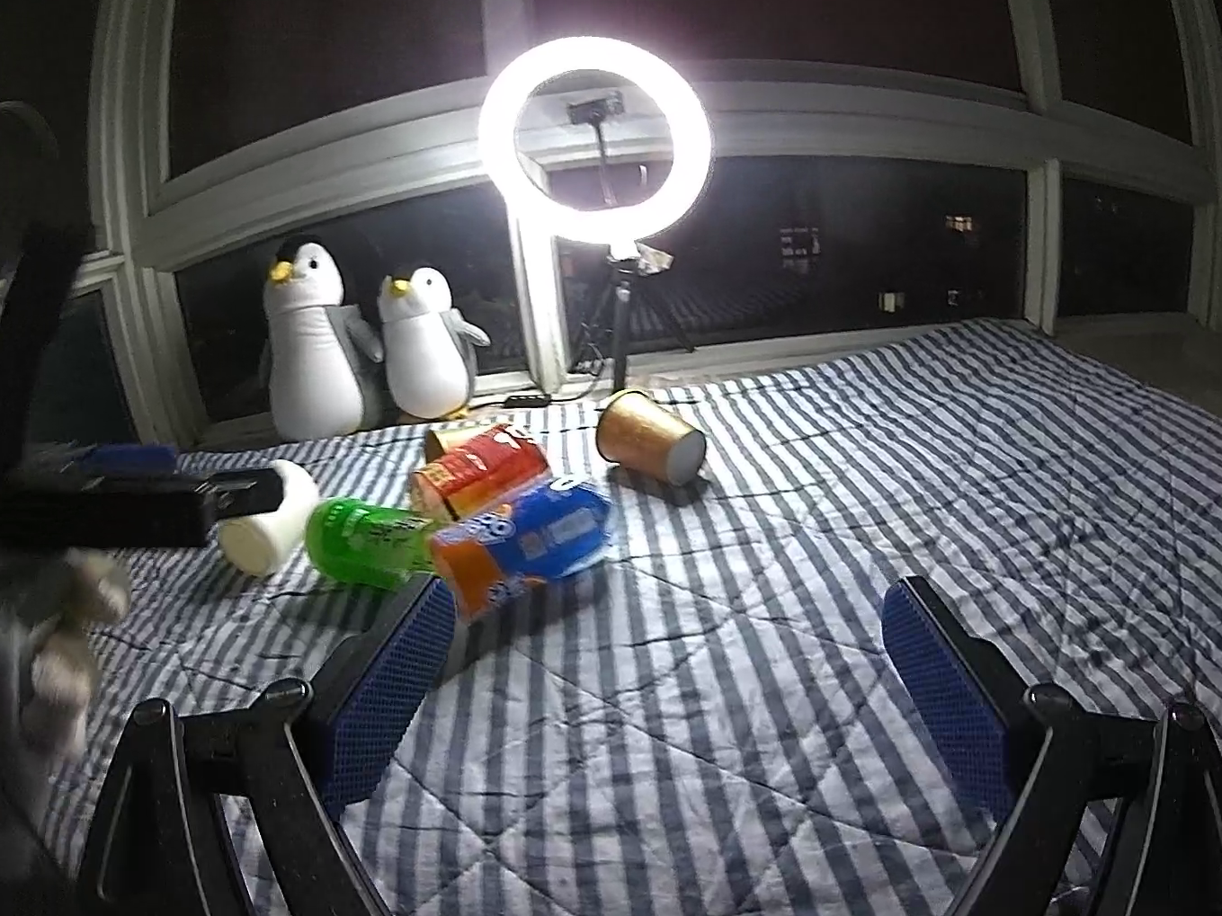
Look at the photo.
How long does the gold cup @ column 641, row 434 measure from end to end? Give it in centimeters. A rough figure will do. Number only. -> 10
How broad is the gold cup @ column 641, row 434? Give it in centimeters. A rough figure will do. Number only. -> 6
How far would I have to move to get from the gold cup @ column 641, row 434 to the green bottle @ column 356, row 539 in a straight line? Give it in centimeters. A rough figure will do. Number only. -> 25
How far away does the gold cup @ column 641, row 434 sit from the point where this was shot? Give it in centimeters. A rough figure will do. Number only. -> 48
